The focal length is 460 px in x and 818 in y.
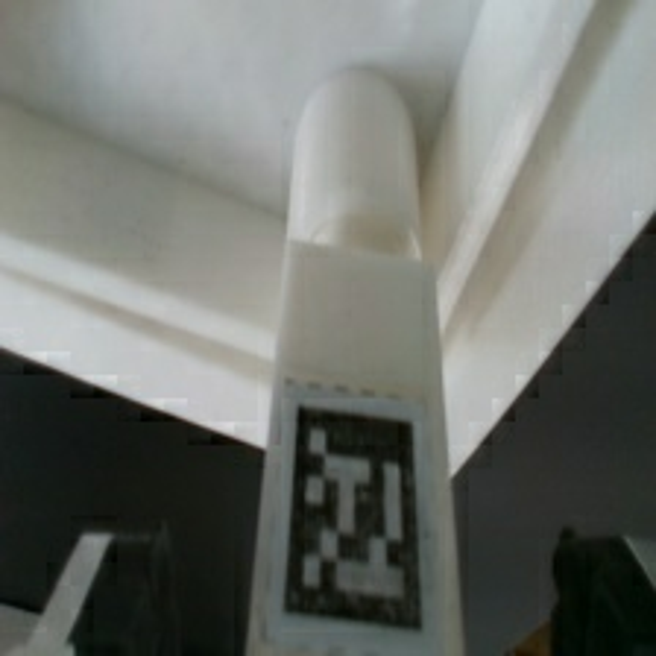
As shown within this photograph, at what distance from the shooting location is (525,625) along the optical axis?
0.963 ft

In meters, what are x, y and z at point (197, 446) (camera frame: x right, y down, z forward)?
(-0.060, 0.031, 0.205)

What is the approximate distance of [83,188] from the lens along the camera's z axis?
0.389ft

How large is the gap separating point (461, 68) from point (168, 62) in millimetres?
73

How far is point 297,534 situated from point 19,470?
209mm

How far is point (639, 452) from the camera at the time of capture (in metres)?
0.196

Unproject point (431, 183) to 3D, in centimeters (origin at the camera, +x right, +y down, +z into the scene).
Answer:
(2.7, -2.1, 12.6)

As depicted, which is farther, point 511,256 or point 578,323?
point 578,323

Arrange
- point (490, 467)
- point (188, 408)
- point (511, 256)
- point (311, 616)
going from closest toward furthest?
point (311, 616) < point (511, 256) < point (188, 408) < point (490, 467)

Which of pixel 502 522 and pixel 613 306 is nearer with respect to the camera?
pixel 613 306

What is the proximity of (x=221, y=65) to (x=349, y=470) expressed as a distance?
7.1cm

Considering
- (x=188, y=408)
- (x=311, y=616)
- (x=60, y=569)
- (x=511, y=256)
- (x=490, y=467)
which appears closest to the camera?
(x=311, y=616)

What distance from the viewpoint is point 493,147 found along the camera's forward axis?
9.8 cm

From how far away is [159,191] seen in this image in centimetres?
12.7

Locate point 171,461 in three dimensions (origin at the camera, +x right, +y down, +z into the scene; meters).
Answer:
(-0.074, 0.036, 0.211)

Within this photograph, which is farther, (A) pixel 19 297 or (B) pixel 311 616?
(A) pixel 19 297

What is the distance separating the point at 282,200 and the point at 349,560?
78 millimetres

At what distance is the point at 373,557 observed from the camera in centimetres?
7.2

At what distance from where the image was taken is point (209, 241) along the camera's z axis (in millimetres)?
127

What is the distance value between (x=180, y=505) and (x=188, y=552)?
3.4 centimetres

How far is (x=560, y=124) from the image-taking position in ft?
0.298

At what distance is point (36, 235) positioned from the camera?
0.110 metres

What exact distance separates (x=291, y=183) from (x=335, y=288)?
0.155ft
